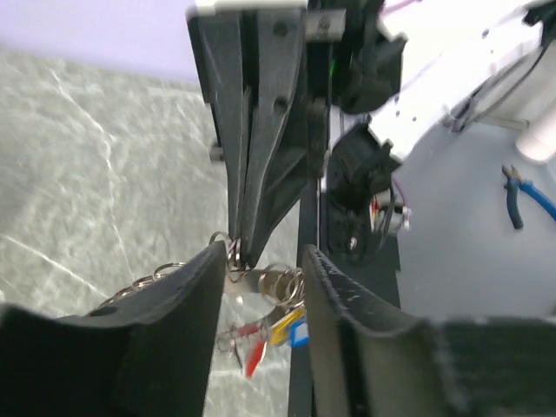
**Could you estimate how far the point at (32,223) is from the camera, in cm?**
45.9 cm

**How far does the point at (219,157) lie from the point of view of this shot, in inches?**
9.1 in

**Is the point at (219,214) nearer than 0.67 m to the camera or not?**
Yes

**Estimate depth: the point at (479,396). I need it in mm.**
29 mm

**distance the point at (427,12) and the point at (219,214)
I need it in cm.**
36.1 cm

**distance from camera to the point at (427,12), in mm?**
288 mm

